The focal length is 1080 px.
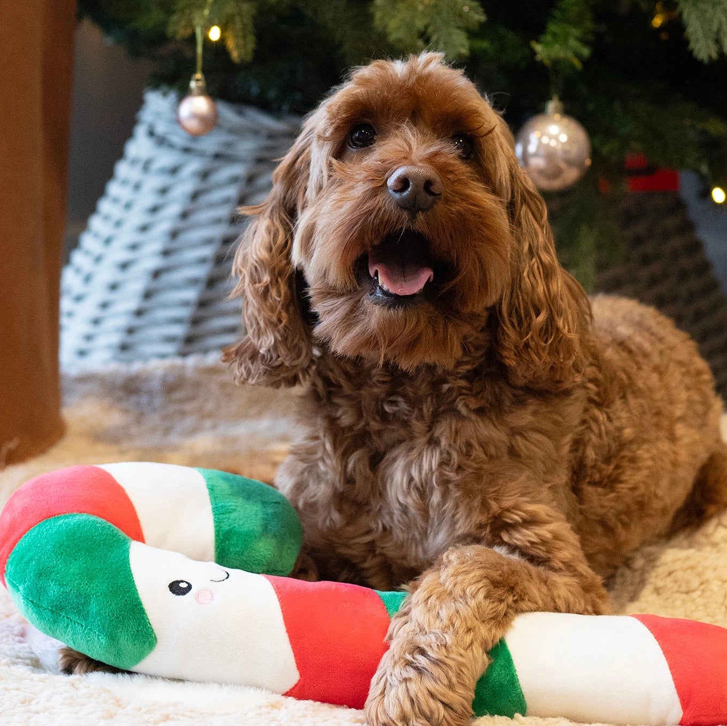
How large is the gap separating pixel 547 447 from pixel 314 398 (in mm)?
390

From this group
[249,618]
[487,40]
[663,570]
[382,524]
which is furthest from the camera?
[487,40]

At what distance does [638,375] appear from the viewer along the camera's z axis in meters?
2.04

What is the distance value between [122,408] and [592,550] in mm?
1455

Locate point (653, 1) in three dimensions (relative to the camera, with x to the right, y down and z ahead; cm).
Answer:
(71, -88, 265)

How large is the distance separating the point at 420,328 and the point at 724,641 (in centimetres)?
59

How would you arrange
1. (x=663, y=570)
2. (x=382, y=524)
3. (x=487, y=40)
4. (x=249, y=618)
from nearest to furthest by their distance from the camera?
1. (x=249, y=618)
2. (x=382, y=524)
3. (x=663, y=570)
4. (x=487, y=40)

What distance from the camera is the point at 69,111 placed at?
2.61 metres

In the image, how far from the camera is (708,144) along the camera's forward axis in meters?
2.74

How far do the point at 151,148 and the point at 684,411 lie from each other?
1760 millimetres

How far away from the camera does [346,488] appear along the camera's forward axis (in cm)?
173

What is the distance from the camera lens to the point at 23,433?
252 centimetres

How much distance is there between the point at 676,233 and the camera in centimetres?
329

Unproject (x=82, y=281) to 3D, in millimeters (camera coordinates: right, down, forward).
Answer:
(-863, -250, 3337)

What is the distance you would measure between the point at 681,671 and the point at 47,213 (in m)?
1.84

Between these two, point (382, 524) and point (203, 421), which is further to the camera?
point (203, 421)

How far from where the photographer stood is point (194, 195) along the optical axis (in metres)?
3.01

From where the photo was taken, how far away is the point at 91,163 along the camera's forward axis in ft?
14.5

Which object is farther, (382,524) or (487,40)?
(487,40)

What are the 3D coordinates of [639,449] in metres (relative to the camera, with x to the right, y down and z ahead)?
(0.50, 0.16, 1.94)

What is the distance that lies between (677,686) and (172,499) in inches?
29.7

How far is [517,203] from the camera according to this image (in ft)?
5.75

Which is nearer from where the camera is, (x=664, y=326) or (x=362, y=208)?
(x=362, y=208)
